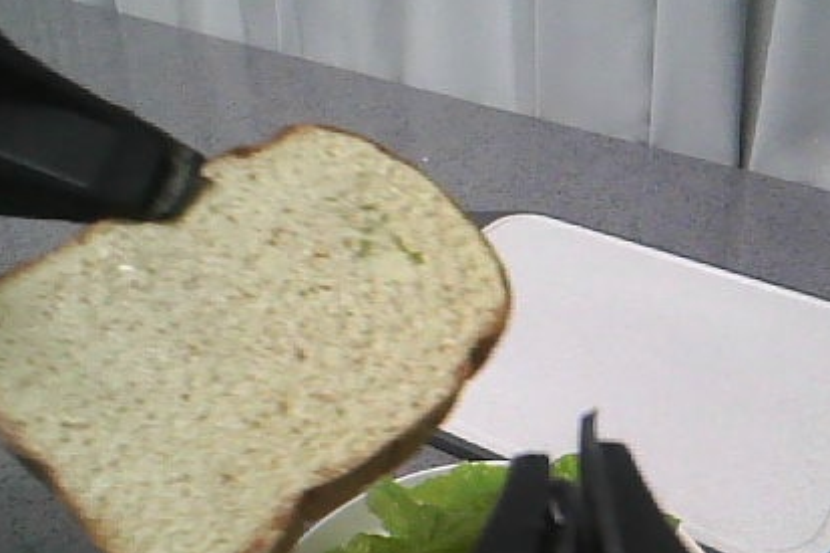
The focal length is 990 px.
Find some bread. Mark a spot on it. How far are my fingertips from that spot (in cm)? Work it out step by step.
Where the fingertips would meet: pixel (580, 526), depth ≈ 11.7 cm
Bread: pixel (210, 373), depth ≈ 25.5 cm
Forward = object depth - fingertip depth = 25.5 - 11.7 = 13.8 cm
Right of the fingertips ≈ -9.1 cm
Down from the fingertips ≈ -0.2 cm
Total distance = √(forward² + right² + down²) = √(13.8² + (-9.1)² + (-0.2)²) = 16.5 cm
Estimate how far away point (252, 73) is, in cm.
98.3
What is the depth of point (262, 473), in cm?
24.3
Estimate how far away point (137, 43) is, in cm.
105.2
